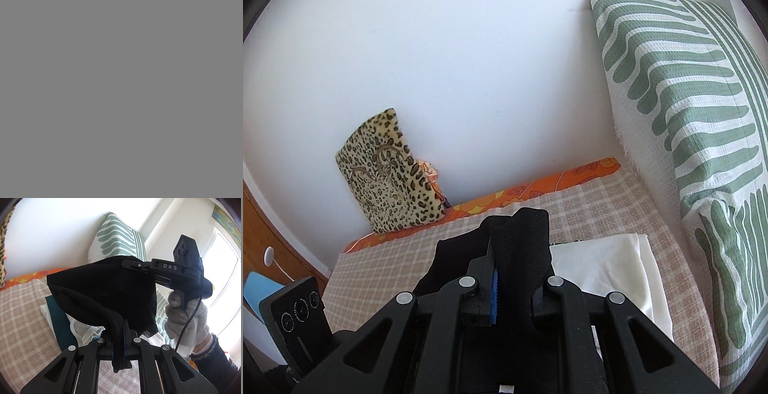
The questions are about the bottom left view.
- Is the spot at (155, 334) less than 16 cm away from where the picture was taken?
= no
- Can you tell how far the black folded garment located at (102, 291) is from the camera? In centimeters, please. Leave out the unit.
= 15.9
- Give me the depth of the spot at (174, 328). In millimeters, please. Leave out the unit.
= 147
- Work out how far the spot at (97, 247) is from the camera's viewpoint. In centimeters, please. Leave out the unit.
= 51.0
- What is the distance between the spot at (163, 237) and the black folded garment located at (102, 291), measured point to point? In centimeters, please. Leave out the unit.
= 164.0
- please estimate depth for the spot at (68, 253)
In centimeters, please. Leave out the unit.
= 43.4
